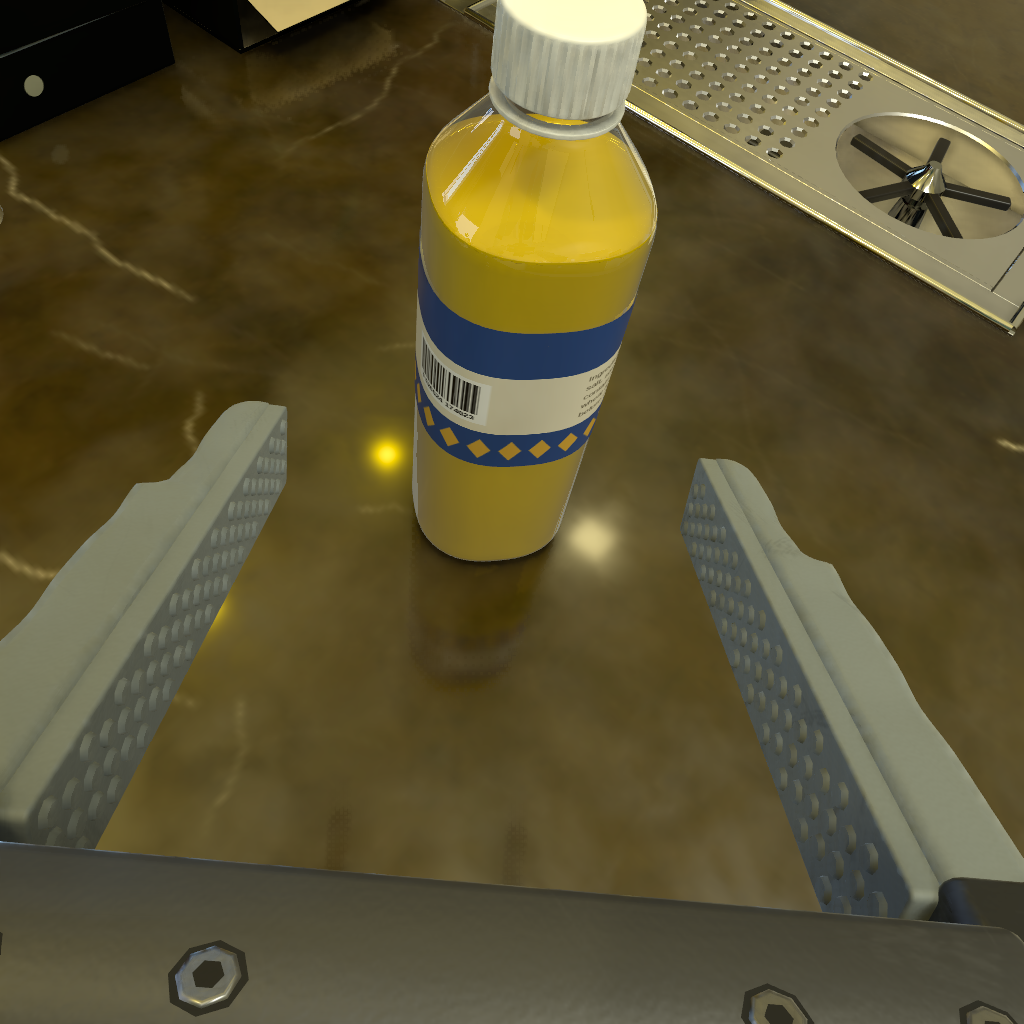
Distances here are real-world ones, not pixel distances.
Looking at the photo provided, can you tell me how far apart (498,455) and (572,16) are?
129 millimetres

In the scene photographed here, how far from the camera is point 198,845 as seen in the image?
0.886 ft

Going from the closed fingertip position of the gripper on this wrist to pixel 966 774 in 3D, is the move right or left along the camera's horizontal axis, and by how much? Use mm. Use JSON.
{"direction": "right", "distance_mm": 55}

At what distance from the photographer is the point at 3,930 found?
0.053 metres

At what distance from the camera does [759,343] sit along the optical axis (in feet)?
1.385

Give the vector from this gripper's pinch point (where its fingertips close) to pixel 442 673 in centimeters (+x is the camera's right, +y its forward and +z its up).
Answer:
(-2.2, 14.3, -6.9)

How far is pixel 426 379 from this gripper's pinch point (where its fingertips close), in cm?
10.1

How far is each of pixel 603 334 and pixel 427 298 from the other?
0.050 metres

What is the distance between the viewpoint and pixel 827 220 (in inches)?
18.72

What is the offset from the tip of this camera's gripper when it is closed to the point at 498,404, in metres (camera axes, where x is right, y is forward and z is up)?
(0.000, 0.081, 0.023)

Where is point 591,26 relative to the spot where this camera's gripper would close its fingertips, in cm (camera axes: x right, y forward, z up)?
(2.1, 0.8, 9.4)

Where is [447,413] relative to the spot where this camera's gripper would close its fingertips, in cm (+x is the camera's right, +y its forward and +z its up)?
(-1.6, 9.3, 2.2)

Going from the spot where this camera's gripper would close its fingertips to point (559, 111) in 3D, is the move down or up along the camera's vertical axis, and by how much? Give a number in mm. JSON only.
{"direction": "up", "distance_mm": 81}

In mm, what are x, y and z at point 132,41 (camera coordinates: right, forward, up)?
(-208, 457, 257)

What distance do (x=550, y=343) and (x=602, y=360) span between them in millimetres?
23

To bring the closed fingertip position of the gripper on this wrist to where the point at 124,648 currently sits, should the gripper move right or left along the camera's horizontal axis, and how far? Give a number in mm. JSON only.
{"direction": "left", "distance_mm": 39}

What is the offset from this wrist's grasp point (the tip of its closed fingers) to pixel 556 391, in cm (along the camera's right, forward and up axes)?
(1.7, 7.9, 2.7)

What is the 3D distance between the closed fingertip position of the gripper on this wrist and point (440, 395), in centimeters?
9.5

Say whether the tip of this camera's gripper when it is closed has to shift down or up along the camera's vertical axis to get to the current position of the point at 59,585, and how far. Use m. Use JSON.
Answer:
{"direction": "down", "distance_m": 0.017}

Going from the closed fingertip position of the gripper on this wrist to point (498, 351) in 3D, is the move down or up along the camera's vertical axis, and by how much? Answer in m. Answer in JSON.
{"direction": "up", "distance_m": 0.036}
